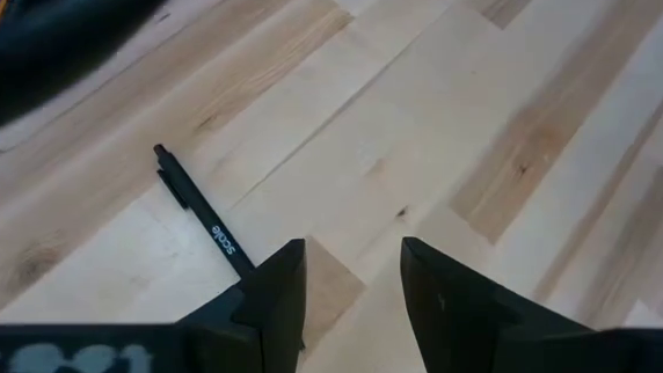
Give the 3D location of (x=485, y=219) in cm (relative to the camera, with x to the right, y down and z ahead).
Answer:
(9.8, 2.1, 24.2)

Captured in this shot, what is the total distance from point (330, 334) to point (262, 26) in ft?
0.70

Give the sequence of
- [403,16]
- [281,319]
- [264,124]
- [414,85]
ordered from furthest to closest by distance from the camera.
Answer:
[403,16] > [414,85] > [264,124] > [281,319]

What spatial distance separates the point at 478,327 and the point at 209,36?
0.856ft

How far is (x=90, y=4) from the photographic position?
0.26 meters

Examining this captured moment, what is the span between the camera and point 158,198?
0.721 ft

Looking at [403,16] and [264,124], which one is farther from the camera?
[403,16]

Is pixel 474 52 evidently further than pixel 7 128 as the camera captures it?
Yes

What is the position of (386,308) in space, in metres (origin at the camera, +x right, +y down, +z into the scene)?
(0.032, 0.070, 0.216)

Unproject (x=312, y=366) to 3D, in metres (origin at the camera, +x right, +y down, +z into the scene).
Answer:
(-0.010, 0.097, 0.201)

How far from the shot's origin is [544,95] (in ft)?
0.93

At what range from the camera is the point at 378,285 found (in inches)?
8.65

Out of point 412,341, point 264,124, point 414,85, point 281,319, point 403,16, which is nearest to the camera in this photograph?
point 281,319

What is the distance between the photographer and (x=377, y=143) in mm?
251

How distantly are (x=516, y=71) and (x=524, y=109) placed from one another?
3.3cm

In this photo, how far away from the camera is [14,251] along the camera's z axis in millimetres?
200

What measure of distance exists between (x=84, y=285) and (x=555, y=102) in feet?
1.09

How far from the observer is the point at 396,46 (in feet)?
0.92

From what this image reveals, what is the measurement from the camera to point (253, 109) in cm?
24.8

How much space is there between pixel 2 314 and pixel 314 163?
0.19 metres

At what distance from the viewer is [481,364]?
0.07 metres

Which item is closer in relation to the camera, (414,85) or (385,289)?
(385,289)

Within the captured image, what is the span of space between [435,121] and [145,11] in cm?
21.9
